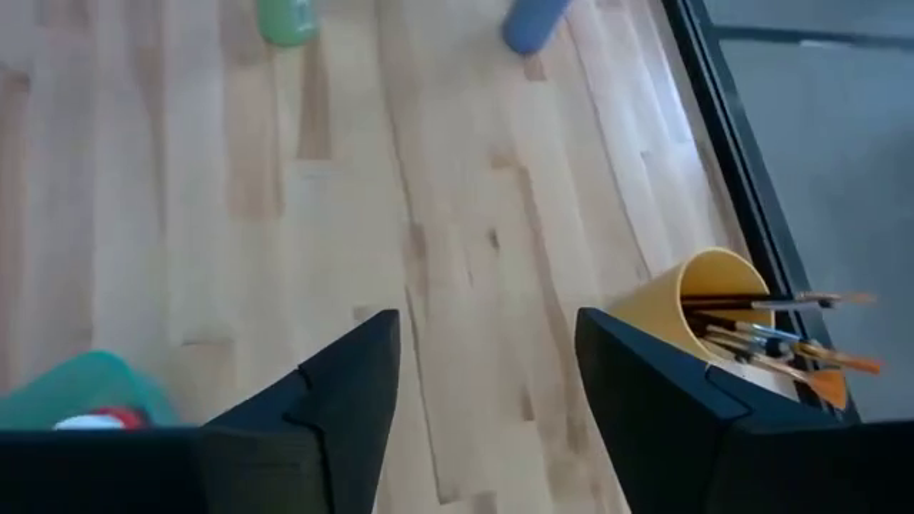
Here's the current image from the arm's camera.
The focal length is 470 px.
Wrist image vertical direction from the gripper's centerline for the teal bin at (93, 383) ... Down.
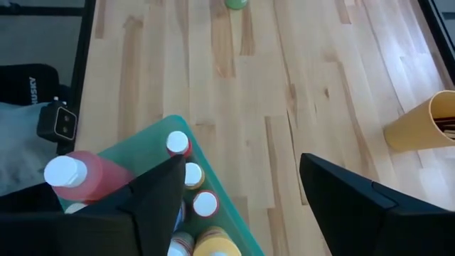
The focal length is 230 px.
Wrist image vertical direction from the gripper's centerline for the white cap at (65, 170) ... Down.
